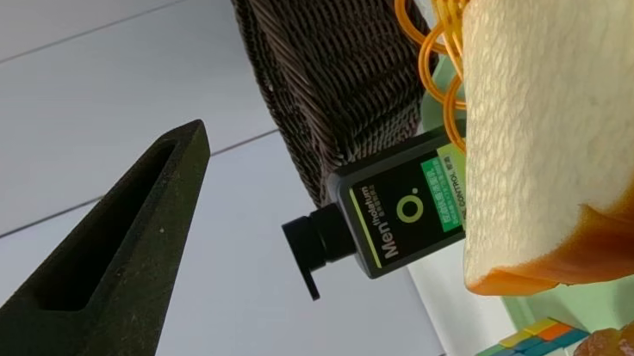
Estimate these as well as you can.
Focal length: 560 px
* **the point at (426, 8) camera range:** 36 cm.
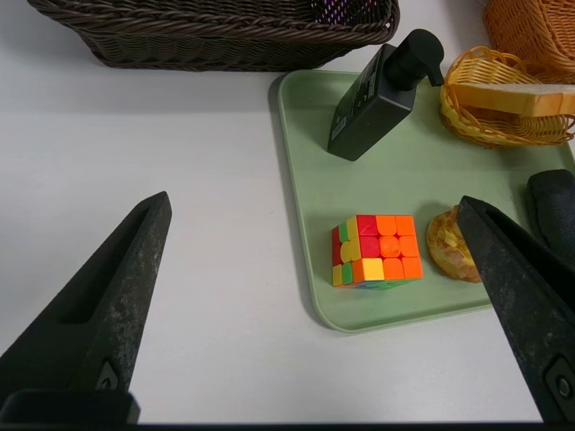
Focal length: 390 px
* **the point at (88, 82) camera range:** 35 cm.
